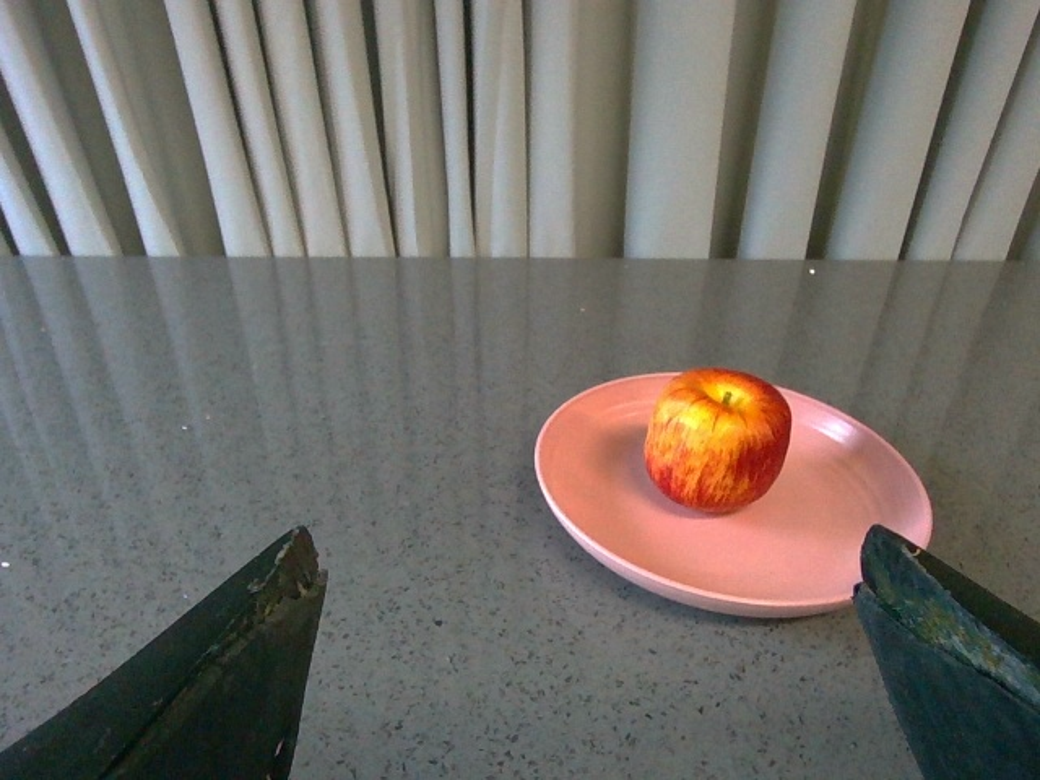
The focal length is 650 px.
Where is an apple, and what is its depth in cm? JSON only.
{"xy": [720, 421], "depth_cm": 30.1}
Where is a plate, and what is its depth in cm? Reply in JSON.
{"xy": [782, 556], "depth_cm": 31.0}
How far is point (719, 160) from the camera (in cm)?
67.4
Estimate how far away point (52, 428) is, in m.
0.414
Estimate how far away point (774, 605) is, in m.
0.255
